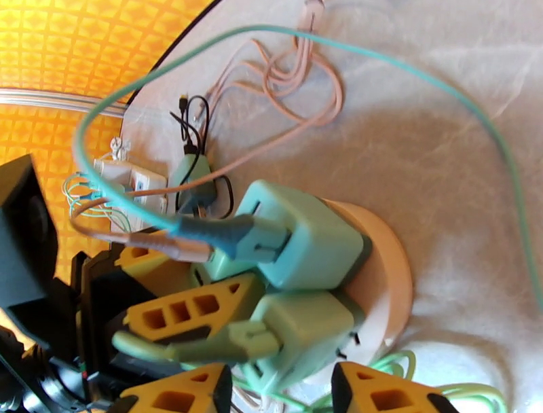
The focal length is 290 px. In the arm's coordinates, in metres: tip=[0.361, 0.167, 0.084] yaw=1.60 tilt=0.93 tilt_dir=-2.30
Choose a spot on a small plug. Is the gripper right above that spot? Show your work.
Small plug: at (220, 265)
Spot straight below the gripper: (289, 363)
Offset right in the picture ~ -0.038 m
Offset up in the picture ~ 0.033 m
Picture right, in the arm's axes = (cos(yaw), sin(yaw)) = (cos(1.60), sin(1.60)) = (-0.029, 1.000)
Picture up, in the arm's axes = (-sin(yaw), cos(yaw)) = (-1.000, -0.029)
Move = offset right * picture right + offset up * picture up = -0.038 * (-0.029, 1.000) + 0.033 * (-1.000, -0.029) = (-0.032, -0.039) m
Goal = tip + move = (0.361, 0.167) + (-0.032, -0.039) = (0.329, 0.128) m
Distance to move = sqrt((-0.032)**2 + (-0.039)**2) = 0.050 m
Lined up (within 0.02 m)? 0.050 >= 0.02, so no
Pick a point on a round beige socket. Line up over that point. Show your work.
Round beige socket: at (388, 272)
Spot straight below the gripper: (289, 363)
Offset right in the picture ~ 0.017 m
Offset up in the picture ~ 0.030 m
Picture right, in the arm's axes = (cos(yaw), sin(yaw)) = (cos(1.60), sin(1.60)) = (-0.029, 1.000)
Picture up, in the arm's axes = (-sin(yaw), cos(yaw)) = (-1.000, -0.029)
Move = offset right * picture right + offset up * picture up = 0.017 * (-0.029, 1.000) + 0.030 * (-1.000, -0.029) = (-0.030, 0.016) m
Goal = tip + move = (0.361, 0.167) + (-0.030, 0.016) = (0.331, 0.183) m
Distance to move = sqrt((-0.030)**2 + 0.016**2) = 0.034 m
Lined up before the move (within 0.02 m)? 0.034 >= 0.02, so no
